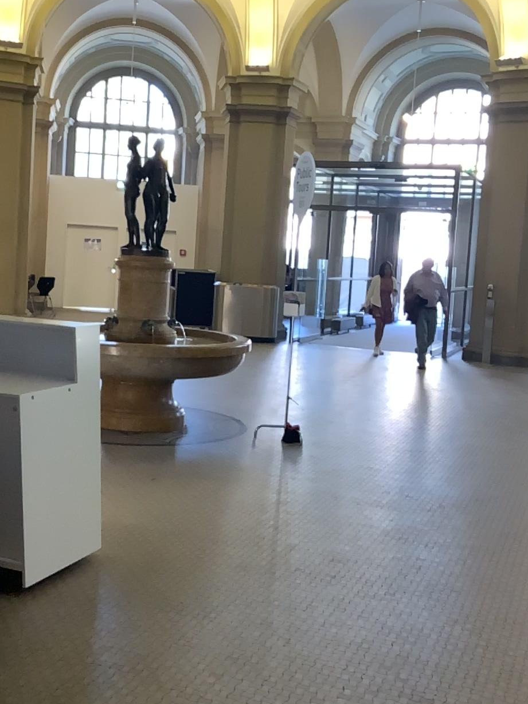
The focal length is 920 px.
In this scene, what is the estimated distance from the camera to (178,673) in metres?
3.44

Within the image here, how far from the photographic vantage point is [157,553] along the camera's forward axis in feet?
15.4

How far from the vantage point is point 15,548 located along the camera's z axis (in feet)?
13.6

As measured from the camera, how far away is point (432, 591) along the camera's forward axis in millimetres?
4450

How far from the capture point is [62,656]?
3.52 metres

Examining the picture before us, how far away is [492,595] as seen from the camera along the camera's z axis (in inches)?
176

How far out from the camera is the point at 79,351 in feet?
15.6

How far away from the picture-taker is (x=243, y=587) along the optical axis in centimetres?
432

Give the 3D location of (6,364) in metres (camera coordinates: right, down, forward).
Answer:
(-1.33, 0.06, 4.73)

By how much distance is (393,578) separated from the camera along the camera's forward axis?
4.57 m

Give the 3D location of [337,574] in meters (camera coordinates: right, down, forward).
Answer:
(0.36, 1.08, 4.57)
